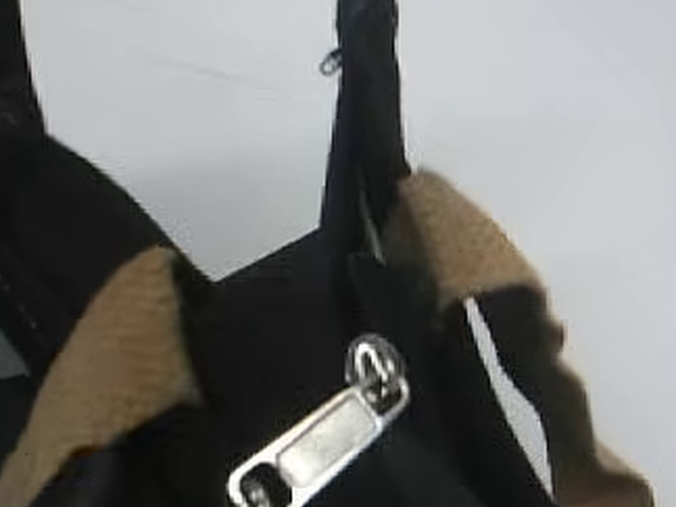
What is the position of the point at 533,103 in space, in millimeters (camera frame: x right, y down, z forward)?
(76, -59, 416)

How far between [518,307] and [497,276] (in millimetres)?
14

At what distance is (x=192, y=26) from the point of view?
0.410m

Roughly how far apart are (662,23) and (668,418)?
0.603 ft

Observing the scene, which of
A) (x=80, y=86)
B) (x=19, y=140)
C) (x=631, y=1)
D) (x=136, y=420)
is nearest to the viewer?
(x=136, y=420)

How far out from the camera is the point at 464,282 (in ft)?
0.483

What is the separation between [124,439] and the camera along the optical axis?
127 millimetres

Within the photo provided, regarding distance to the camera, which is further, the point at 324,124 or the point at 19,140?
the point at 324,124

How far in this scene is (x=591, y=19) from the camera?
446 millimetres

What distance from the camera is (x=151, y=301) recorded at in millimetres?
133

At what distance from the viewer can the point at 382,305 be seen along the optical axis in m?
0.146

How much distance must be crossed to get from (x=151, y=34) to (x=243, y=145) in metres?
0.063

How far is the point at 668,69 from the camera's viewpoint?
1.436 feet

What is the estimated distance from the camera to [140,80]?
39.1 centimetres

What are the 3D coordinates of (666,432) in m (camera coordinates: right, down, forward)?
(0.109, 0.060, 0.347)

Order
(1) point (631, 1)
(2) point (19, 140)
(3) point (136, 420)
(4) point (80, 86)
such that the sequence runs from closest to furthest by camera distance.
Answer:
(3) point (136, 420)
(2) point (19, 140)
(4) point (80, 86)
(1) point (631, 1)

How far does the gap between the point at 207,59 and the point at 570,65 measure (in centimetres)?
14.7

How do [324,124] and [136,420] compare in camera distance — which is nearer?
[136,420]

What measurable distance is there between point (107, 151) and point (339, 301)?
0.803 ft

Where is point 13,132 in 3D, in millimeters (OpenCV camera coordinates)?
(-54, -20, 169)

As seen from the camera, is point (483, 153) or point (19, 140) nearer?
point (19, 140)

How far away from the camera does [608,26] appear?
446mm

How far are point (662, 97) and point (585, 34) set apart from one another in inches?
1.63
